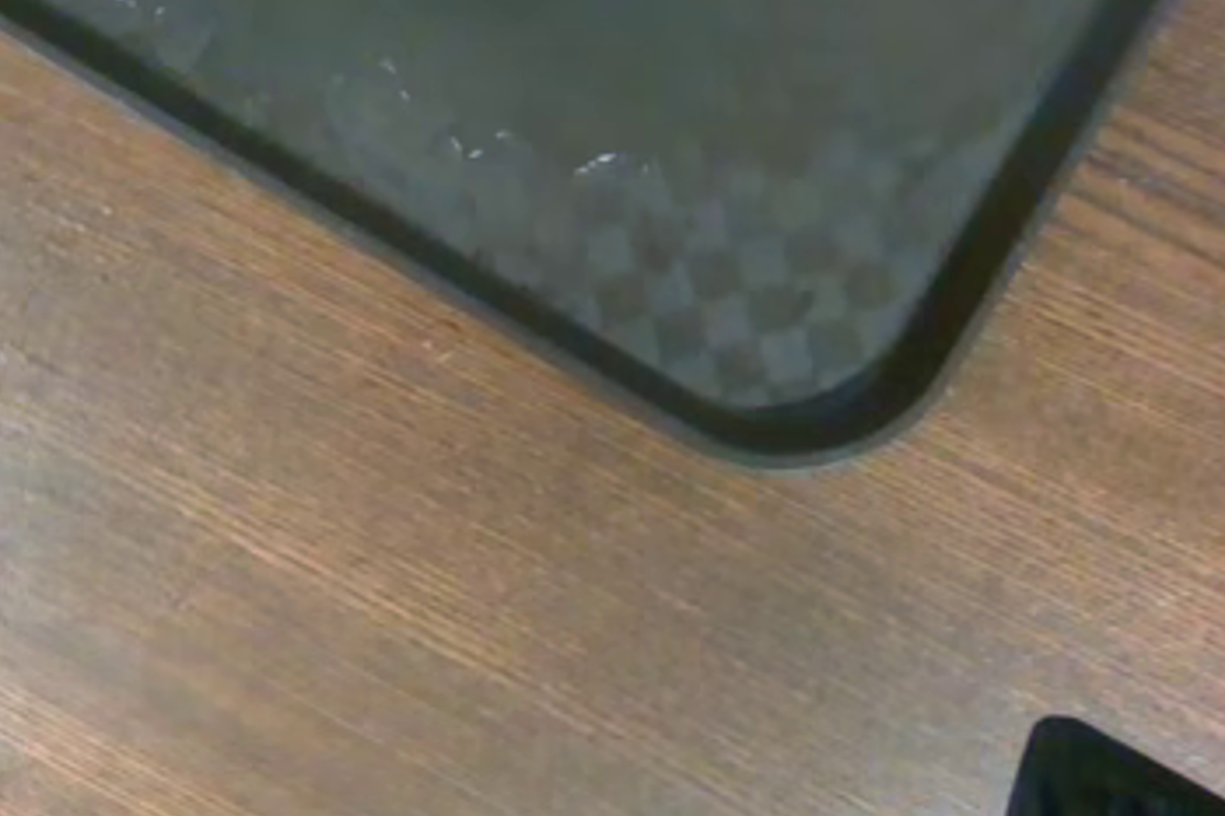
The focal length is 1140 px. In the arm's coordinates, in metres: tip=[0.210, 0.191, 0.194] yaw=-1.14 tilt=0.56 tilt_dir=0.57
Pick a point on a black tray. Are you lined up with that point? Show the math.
Black tray: at (652, 8)
Spot straight below the gripper: (538, 587)
Error right in the picture ≈ 0.032 m
Error up in the picture ≈ 0.155 m
Picture right, in the arm's axes = (cos(yaw), sin(yaw)) = (cos(-1.14), sin(-1.14)) = (0.418, -0.909)
Picture up, in the arm's axes = (-sin(yaw), cos(yaw)) = (0.909, 0.418)
Move = error right · picture right + error up · picture up = 0.032 · (0.418, -0.909) + 0.155 · (0.909, 0.418) = (0.154, 0.036) m
Goal = tip + move = (0.210, 0.191) + (0.154, 0.036) = (0.364, 0.227) m
Length of the move = √(0.154² + 0.036²) = 0.158 m
Lined up (within 0.02 m)? 0.158 ≥ 0.02, so no
